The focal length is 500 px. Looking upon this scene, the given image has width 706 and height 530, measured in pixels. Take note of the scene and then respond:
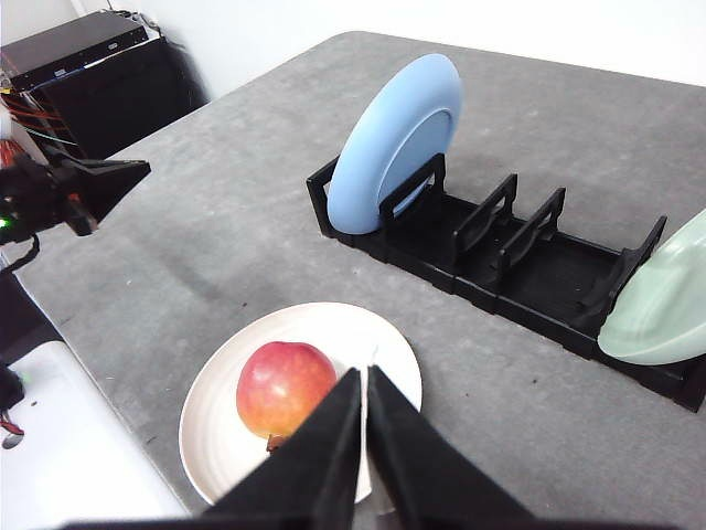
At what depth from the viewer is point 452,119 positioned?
1.661 feet

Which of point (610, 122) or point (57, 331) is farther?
point (610, 122)

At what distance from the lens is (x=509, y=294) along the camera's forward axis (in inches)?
18.34

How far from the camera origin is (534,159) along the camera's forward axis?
0.623 m

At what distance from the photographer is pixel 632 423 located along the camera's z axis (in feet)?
1.211

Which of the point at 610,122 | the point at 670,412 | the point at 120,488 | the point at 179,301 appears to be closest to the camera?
the point at 670,412

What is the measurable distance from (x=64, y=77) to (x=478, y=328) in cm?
153.5

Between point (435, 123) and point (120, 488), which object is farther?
point (435, 123)

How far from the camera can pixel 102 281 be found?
60.4cm

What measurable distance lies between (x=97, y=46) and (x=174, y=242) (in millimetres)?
1236

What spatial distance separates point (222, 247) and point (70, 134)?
1.266 m

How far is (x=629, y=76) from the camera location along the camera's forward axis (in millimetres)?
722

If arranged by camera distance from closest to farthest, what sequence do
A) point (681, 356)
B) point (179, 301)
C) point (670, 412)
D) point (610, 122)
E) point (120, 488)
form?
point (681, 356) → point (670, 412) → point (120, 488) → point (179, 301) → point (610, 122)

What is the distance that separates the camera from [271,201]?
66.2 cm

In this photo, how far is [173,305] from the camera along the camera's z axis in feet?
1.807

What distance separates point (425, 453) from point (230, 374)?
0.394 metres

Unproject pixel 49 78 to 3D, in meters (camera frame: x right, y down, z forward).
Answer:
(-0.932, -0.549, 1.487)

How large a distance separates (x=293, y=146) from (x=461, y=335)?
17.17 inches

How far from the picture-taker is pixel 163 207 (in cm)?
69.8

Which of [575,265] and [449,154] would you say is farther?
[449,154]

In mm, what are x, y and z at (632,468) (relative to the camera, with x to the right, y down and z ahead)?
(187, 142, 347)

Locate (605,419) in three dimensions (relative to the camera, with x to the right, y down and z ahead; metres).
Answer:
(0.182, 0.116, 0.376)

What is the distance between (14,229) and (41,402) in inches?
7.04
